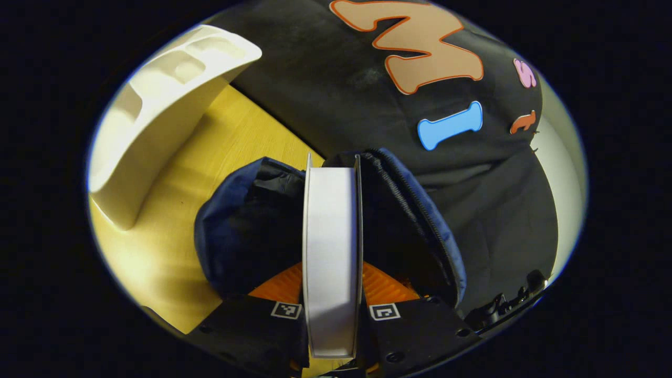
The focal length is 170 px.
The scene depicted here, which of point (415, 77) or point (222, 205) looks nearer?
point (222, 205)

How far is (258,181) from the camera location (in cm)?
22.5

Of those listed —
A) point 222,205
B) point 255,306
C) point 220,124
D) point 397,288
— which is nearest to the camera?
point 255,306

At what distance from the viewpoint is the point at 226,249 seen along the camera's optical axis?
0.169 metres

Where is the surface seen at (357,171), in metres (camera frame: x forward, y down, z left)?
(0.114, -0.017, -0.014)

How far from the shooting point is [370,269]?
117 millimetres

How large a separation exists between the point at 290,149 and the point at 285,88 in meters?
0.181

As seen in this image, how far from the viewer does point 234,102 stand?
10.87 inches

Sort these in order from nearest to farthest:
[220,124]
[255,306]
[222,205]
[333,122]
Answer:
[255,306], [222,205], [220,124], [333,122]

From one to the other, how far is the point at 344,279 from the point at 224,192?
170 millimetres

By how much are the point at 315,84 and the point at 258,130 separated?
6.82 inches

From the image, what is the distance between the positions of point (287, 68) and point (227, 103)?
6.07 inches

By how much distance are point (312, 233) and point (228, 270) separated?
0.154 m

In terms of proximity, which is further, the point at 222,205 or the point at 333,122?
the point at 333,122

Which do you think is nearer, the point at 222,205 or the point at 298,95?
the point at 222,205

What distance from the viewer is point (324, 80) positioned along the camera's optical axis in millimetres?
282

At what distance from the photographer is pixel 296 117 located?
38.7 centimetres

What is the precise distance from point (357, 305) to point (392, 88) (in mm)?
420

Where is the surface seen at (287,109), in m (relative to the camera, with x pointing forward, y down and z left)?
(0.360, -0.236, 0.123)

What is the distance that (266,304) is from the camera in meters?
0.063

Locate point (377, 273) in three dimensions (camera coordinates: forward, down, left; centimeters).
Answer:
(11.0, 6.8, -3.0)

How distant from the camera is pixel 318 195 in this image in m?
0.113

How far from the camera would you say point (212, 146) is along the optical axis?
0.215m
